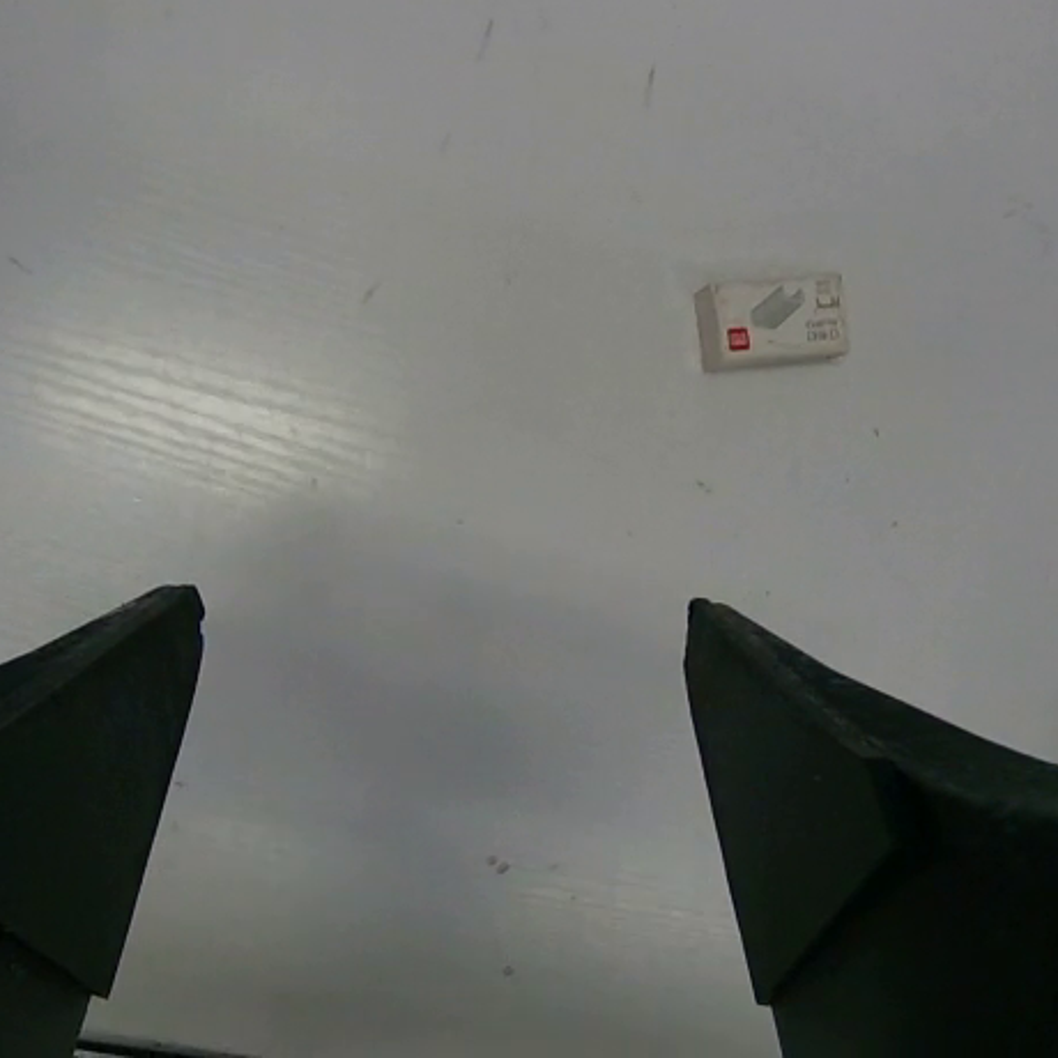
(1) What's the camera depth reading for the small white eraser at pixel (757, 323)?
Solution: 331 mm, roughly.
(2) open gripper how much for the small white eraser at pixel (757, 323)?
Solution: That'd be about 31 mm.
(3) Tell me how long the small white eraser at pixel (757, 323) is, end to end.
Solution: close to 56 mm
